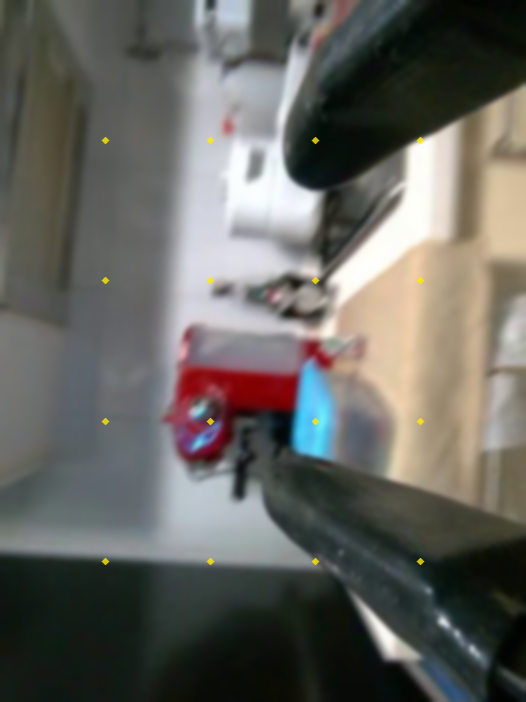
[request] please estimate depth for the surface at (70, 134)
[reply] 91.1 centimeters
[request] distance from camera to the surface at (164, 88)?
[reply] 100.2 centimeters
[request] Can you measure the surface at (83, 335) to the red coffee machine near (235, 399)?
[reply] 41.5 centimeters
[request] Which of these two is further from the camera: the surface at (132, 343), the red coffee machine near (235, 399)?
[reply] the surface at (132, 343)
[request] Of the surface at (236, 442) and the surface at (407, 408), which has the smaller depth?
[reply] the surface at (407, 408)
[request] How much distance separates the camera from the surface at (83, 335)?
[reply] 96.6 centimeters
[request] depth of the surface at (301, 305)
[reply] 85.7 centimeters
